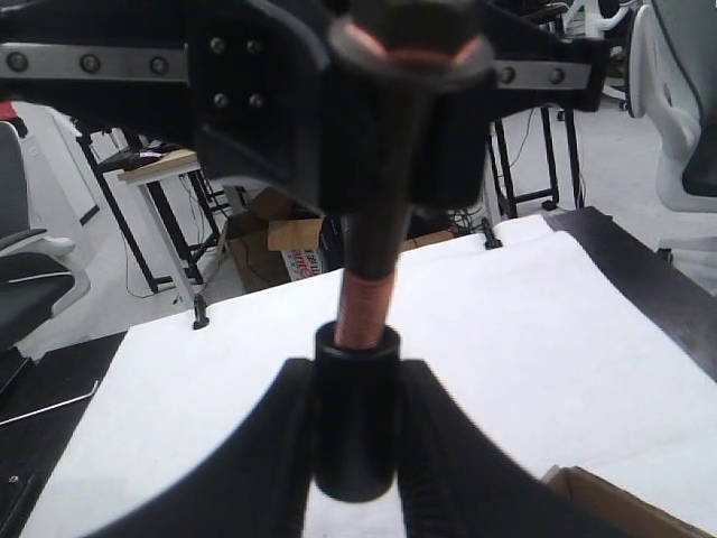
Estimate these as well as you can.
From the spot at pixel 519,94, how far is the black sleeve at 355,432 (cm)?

around 10.3 cm

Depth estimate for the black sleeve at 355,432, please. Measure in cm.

around 10.6 cm

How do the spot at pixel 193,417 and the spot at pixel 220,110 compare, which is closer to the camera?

the spot at pixel 220,110

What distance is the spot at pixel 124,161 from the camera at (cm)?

around 187.7 cm

